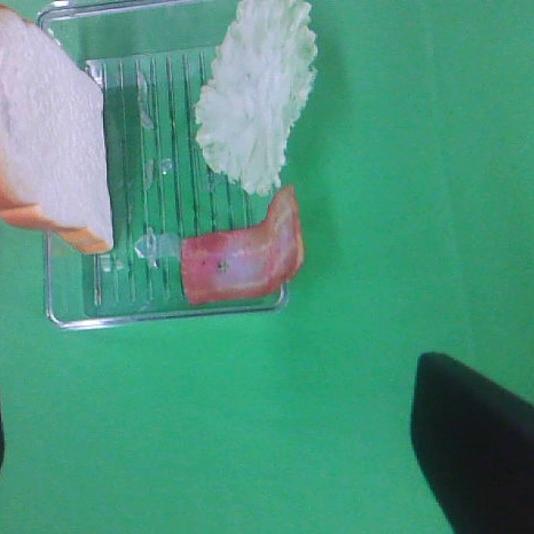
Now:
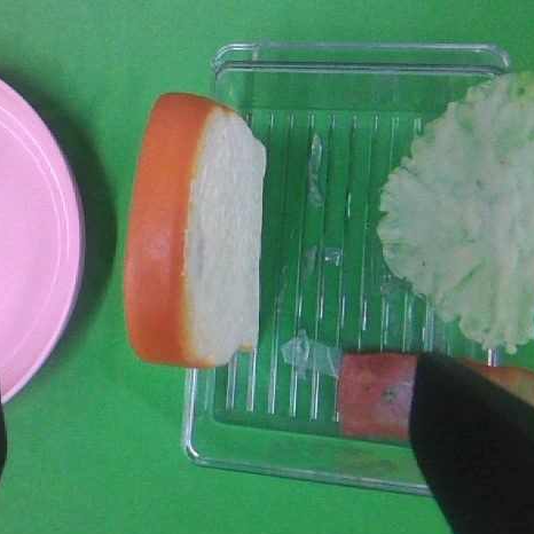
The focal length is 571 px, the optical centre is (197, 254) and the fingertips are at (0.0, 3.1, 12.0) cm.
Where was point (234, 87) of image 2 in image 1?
[66, 41]
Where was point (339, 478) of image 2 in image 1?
[186, 312]
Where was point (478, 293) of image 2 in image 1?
[259, 157]
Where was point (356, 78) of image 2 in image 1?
[158, 17]
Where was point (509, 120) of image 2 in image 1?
[257, 20]
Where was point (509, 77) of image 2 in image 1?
out of view
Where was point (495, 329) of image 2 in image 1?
[268, 174]
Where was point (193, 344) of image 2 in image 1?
[9, 183]
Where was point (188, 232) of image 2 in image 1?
out of view
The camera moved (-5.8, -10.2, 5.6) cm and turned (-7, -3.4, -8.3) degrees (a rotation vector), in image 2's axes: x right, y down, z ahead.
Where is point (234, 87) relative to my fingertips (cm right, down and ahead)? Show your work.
In image 1: (66, 41)
Lens distortion: small
Corrected for the turn = (66, 41) rotated by (7, 3.4, 8.3) degrees = (133, -55)
Parallax in y = -55 - 87 = -142 px
Pixels from centre = -55 - 254 = -309 px
Depth = (focal length * move down - pixels from centre * move ahead) / parallax = (571 * (-10.2) - (-309) * 5.6) / (-142) = (-5824.2 - (-1730.4)) / (-142) = -4093.8 / (-142) = 28.8 cm
Right of the camera = (x - centre x) * depth / focal length = (234 - 197) * 28.8 / 571 = 1.9 cm
Down from the camera = (y - centre y) * depth / focal length = (87 - 254) * 28.8 / 571 = -8.4 cm
Offset = (right, down, depth) - fingertips = (1.9, -8.4, 28.8) - (0.0, 3.1, 12.0) = (1.9, -11.5, 16.8) cm
If I closed now, would that point be between the fingertips? no
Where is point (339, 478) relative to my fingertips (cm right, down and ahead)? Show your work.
In image 1: (186, 312)
Lens distortion: small
Corrected for the turn = (186, 312) rotated by (7, 3.4, 8.3) degrees = (217, 243)
Parallax in y = 243 - 478 = -235 px
Pixels from centre = 243 - 254 = -11 px
Depth = (focal length * move down - pixels from centre * move ahead) / parallax = (571 * (-10.2) - (-11) * 5.6) / (-235) = (-5824.2 - (-61.6)) / (-235) = -5762.6 / (-235) = 24.5 cm
Right of the camera = (x - centre x) * depth / focal length = (339 - 197) * 24.5 / 571 = 6.1 cm
Down from the camera = (y - centre y) * depth / focal length = (478 - 254) * 24.5 / 571 = 9.6 cm
Offset = (right, down, depth) - fingertips = (6.1, 9.6, 24.5) - (0.0, 3.1, 12.0) = (6.1, 6.5, 12.5) cm
If I closed now, would that point be between the fingertips? no
